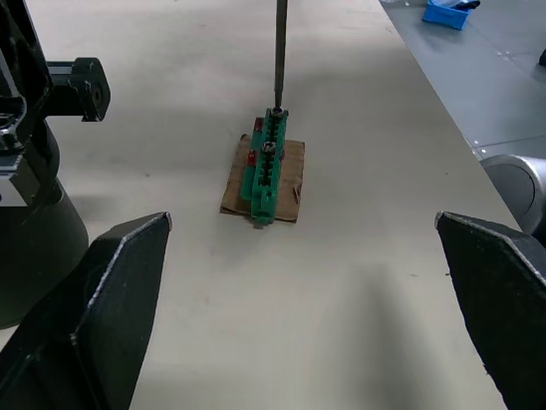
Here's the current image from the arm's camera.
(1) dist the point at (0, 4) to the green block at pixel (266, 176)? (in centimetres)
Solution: My estimate is 8.6 centimetres.
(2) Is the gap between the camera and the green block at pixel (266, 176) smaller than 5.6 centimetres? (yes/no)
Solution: no
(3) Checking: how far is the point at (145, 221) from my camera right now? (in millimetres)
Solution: Roughly 88 millimetres.
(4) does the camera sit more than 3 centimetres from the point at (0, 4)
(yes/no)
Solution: yes
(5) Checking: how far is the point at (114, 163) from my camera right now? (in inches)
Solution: Maybe 6.0 inches.
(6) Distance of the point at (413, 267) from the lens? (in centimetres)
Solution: Estimated at 12.7 centimetres.
